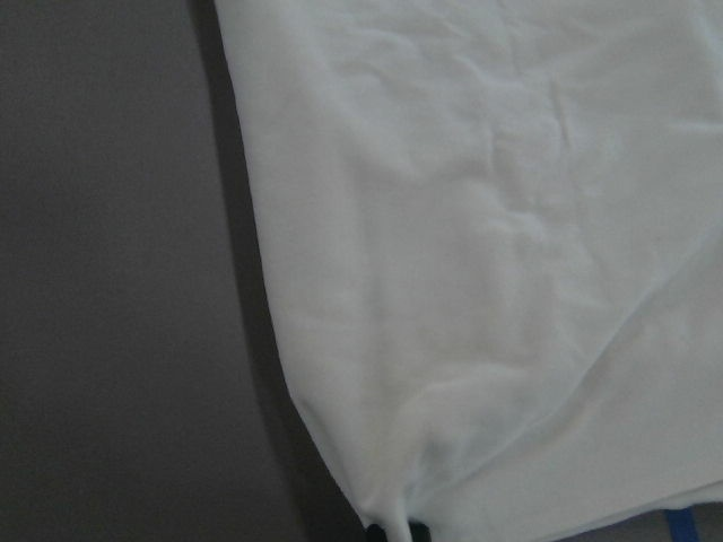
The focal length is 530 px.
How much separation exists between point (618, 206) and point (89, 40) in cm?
18.5

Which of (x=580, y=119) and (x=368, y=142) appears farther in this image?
(x=580, y=119)

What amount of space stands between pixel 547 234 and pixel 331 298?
3.06 inches

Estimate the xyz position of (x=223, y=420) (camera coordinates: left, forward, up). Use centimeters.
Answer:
(4.0, 15.2, -4.2)

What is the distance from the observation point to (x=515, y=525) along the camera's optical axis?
163 mm

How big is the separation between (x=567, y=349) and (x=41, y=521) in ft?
0.525

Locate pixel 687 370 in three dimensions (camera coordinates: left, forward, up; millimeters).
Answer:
(-112, 181, -33)

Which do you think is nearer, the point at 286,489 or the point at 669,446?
the point at 286,489

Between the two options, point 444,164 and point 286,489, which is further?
point 444,164

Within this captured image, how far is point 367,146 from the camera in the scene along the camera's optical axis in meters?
0.168

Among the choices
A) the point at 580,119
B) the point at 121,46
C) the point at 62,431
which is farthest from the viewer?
the point at 580,119

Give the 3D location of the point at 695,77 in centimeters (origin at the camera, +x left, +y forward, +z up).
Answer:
(-12.9, 20.2, 7.6)

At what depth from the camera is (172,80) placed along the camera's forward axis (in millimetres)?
167

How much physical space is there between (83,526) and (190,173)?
4.10 inches

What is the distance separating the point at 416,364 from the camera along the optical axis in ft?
0.523

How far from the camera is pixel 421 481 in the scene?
15.1cm

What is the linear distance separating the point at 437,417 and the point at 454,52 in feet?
0.407

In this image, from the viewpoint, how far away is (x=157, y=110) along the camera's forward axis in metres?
0.165

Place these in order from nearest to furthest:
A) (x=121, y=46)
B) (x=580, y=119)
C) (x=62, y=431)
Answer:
(x=62, y=431) < (x=121, y=46) < (x=580, y=119)

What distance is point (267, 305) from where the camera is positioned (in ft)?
0.528

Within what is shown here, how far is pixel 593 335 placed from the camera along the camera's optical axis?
0.570 ft

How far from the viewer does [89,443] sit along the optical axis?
0.473 ft

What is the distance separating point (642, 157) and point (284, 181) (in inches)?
5.20
